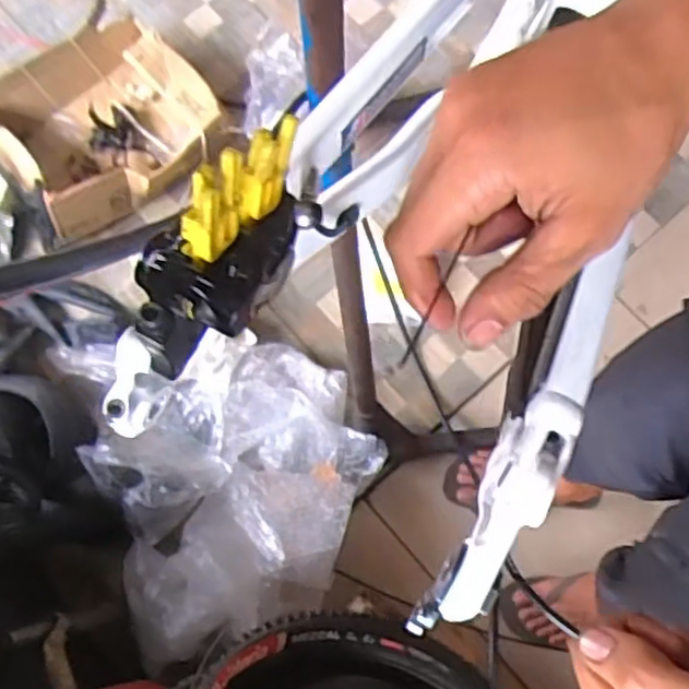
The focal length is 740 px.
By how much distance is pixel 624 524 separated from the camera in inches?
48.42

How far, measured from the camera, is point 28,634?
917 millimetres

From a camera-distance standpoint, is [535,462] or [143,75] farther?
[143,75]

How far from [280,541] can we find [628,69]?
3.328 ft

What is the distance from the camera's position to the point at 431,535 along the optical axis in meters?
1.276

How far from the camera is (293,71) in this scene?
1.144 meters

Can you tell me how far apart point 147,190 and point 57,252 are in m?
0.219

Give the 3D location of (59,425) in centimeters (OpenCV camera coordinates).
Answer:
(-44.3, 12.7, 116.4)

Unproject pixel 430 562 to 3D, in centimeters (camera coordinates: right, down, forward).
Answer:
(15.0, 37.9, 126.4)

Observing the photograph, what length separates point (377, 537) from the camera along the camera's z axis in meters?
1.265

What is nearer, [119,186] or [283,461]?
[283,461]

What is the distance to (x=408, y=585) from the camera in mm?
1255

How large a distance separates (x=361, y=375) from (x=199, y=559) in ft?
1.268

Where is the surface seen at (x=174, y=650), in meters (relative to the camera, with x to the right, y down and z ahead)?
(-0.255, 0.460, 1.108)

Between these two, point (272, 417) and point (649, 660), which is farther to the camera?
point (272, 417)

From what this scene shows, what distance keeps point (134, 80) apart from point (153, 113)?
72 millimetres

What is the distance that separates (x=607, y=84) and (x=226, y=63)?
1391mm

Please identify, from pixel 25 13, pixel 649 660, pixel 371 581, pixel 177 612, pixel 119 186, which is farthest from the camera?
pixel 25 13

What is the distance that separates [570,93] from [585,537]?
1116 millimetres

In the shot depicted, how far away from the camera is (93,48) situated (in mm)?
1444

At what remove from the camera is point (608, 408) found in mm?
706

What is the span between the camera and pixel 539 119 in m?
0.248

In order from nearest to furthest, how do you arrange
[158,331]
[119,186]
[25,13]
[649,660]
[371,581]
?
1. [158,331]
2. [649,660]
3. [371,581]
4. [119,186]
5. [25,13]
